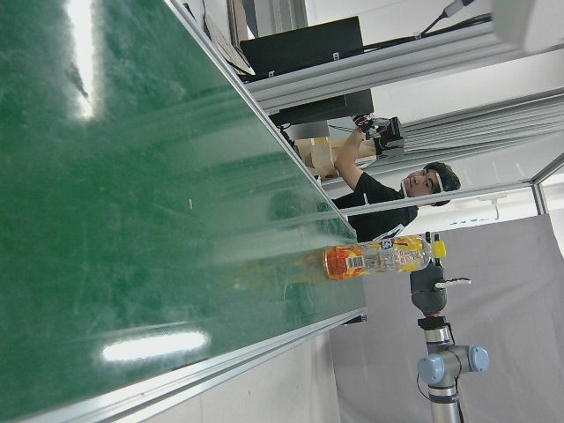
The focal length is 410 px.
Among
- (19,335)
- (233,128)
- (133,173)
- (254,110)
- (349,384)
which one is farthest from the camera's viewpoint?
(349,384)

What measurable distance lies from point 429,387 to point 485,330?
0.535m

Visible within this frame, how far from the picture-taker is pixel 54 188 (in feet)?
0.541

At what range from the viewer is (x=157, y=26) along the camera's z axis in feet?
0.900

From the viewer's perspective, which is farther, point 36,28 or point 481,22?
point 481,22

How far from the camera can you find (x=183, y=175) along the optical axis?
27.4 cm

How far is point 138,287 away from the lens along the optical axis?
0.207 meters

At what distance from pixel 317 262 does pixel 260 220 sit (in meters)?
0.307

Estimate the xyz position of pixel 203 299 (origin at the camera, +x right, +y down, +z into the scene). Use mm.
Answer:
(-54, 59, 273)

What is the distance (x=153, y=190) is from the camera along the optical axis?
9.26 inches

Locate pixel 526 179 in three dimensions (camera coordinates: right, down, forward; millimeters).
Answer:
(965, -127, 1611)

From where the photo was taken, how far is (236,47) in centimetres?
127.9

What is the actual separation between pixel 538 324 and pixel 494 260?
27.1 cm

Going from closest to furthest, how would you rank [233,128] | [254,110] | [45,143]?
1. [45,143]
2. [233,128]
3. [254,110]

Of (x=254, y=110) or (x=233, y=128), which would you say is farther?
(x=254, y=110)

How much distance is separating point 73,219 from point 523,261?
172.2 cm

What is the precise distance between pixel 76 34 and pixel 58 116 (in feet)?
0.161

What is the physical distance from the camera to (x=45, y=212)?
0.522 ft

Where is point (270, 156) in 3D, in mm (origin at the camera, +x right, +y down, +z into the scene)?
(-16, -68, 507)

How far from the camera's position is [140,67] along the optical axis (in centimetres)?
24.5

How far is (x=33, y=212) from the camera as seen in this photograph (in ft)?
0.506

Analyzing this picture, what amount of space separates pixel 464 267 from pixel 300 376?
33.16 inches

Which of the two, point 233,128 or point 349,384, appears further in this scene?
point 349,384
